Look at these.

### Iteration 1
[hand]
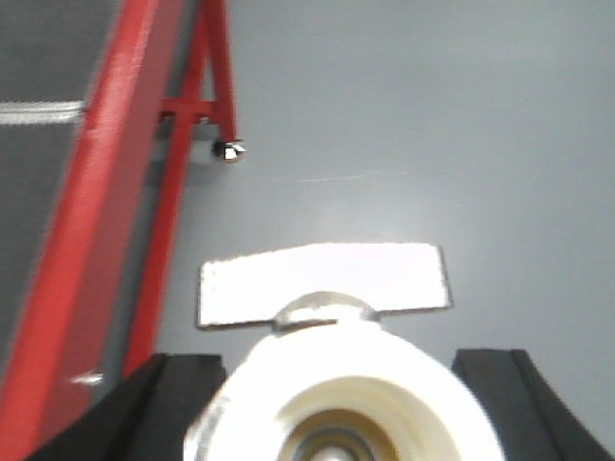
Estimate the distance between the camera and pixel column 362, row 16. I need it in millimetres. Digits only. 1860
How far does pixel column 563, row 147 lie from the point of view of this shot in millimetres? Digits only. 1562

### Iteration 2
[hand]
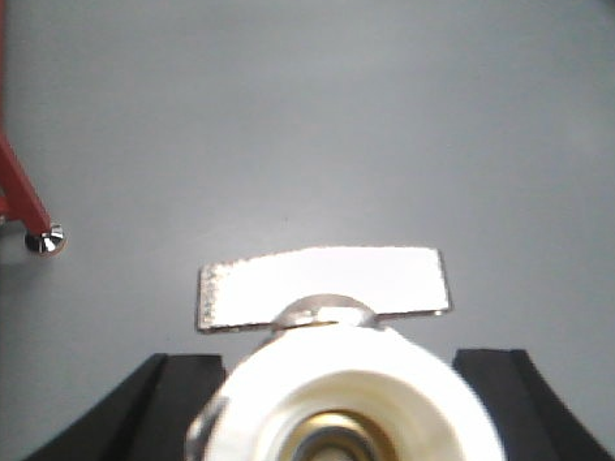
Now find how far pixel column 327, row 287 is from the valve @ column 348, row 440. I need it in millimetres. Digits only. 53
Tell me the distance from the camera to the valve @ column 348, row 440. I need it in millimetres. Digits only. 108
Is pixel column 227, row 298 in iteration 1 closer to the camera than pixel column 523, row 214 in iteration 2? Yes
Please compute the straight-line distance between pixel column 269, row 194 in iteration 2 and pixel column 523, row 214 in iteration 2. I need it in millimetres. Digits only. 563
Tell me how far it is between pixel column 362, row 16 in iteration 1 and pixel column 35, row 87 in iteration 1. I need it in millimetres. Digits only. 1407
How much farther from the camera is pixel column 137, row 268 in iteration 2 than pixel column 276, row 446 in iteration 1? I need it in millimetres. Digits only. 1241
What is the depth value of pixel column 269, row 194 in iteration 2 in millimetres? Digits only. 1429
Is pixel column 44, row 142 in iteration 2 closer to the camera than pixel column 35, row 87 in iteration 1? No
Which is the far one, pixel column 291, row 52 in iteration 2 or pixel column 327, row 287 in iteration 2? pixel column 291, row 52 in iteration 2
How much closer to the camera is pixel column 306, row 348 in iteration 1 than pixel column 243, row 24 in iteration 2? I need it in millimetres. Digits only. 1565
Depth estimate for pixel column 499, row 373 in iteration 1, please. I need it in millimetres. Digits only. 113
